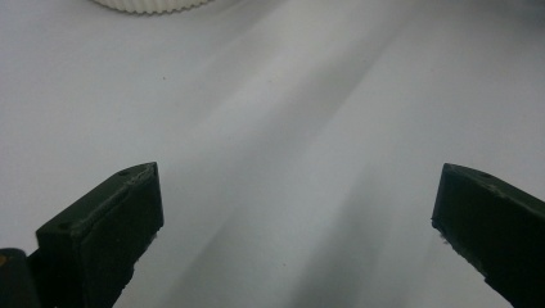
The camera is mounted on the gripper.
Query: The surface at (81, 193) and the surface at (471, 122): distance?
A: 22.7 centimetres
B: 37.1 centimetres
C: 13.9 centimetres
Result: A
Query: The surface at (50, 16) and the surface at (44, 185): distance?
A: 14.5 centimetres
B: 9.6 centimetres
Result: A
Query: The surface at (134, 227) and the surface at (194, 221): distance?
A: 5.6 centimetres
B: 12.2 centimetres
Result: A
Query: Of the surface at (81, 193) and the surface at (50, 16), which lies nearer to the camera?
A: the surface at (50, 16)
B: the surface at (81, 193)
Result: B
